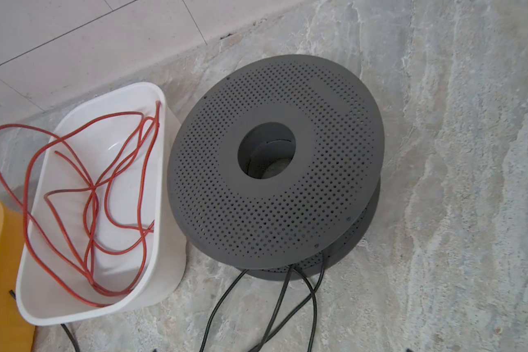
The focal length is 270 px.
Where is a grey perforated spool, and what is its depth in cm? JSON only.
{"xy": [288, 211], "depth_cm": 21.9}
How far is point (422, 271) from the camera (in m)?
0.24
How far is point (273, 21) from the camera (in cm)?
39.7
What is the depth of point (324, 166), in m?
0.22
